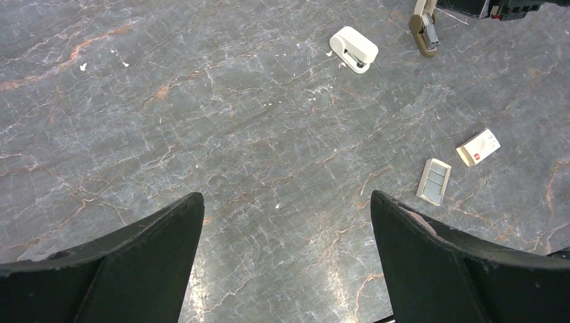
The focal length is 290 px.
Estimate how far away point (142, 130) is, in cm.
34.2
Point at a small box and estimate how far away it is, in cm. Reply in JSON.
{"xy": [480, 147], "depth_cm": 40.1}
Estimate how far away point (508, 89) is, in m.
0.455
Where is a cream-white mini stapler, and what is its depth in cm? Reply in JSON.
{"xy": [353, 47], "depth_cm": 38.4}
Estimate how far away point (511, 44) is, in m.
0.479
